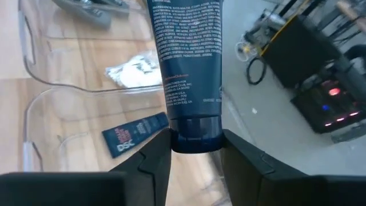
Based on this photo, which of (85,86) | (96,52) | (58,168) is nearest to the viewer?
(58,168)

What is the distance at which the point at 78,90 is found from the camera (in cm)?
30.6

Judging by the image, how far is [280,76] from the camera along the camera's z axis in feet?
7.227

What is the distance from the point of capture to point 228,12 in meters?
2.728

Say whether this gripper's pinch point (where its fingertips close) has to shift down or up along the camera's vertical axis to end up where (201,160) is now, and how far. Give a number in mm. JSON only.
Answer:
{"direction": "down", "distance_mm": 80}

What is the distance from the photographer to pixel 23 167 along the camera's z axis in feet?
0.747

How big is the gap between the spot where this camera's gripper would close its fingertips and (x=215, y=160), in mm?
244

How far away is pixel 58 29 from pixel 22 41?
0.064 m

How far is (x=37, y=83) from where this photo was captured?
285 mm

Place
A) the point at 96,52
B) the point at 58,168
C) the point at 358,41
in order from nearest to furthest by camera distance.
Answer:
the point at 58,168, the point at 96,52, the point at 358,41

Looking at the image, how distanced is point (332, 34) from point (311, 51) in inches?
32.69

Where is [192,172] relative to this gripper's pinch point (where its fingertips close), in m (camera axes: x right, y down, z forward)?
(0.009, 0.096, 0.202)

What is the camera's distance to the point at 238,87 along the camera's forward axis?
74.12 inches

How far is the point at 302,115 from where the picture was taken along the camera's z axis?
2074 mm

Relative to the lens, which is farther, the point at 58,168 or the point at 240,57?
the point at 240,57

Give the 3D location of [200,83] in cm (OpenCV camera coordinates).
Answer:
(1.0, -1.0, 9.3)

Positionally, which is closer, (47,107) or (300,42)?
(47,107)

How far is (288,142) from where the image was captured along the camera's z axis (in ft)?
5.744

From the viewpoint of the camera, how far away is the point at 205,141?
93 mm

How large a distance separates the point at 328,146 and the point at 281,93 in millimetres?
735

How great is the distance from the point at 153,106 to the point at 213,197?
187mm

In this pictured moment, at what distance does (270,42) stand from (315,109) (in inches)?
35.51

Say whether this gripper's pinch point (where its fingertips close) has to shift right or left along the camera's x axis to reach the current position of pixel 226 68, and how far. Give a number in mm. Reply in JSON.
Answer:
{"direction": "right", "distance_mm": 474}

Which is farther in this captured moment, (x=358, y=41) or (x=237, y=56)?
(x=358, y=41)

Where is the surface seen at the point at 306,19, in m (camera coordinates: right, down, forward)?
(1.292, -0.872, 1.894)

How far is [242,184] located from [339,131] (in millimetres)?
2629

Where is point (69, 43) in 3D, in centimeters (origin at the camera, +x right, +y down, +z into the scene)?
(-21.0, -11.4, 34.4)
